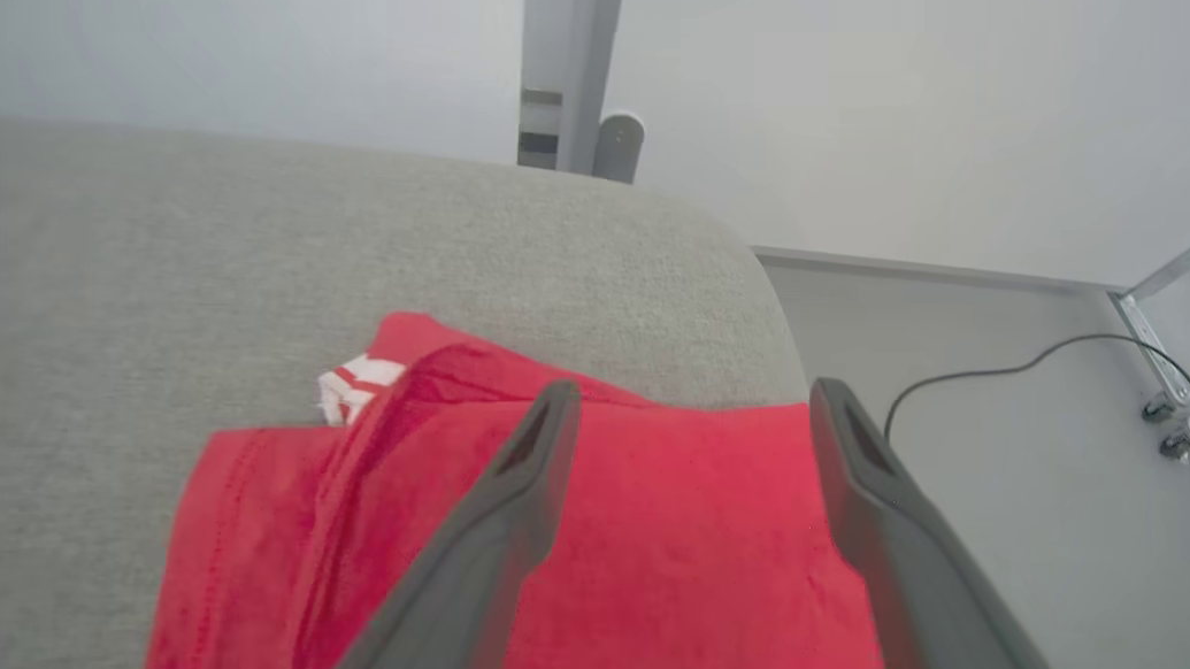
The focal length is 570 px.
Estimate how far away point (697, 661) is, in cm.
18.7
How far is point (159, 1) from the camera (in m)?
0.34
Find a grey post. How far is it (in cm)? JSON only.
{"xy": [570, 23], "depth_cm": 43.5}
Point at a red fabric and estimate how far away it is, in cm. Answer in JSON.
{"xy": [691, 563], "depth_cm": 20.1}
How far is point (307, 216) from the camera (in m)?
0.29
